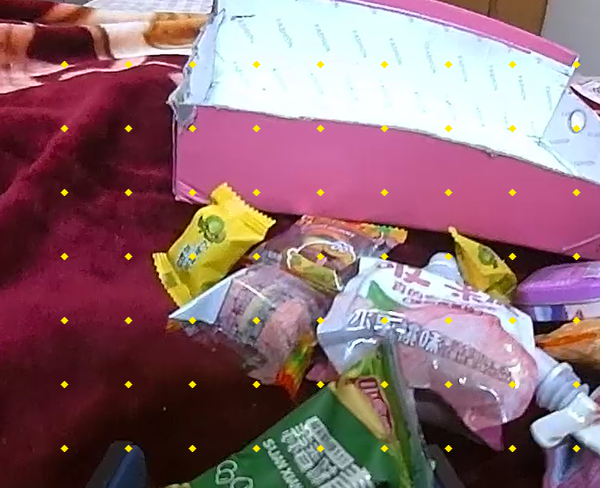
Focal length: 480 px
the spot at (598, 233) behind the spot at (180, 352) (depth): 2.9 inches.
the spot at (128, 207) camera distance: 8.0 inches.
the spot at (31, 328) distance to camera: 5.4 inches.
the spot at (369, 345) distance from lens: 5.4 inches.
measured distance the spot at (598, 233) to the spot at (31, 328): 10.4 inches.
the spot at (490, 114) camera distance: 14.1 inches.
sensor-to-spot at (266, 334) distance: 5.8 inches.
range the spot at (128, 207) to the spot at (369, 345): 5.0 inches.
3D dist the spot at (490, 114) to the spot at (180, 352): 12.5 inches.
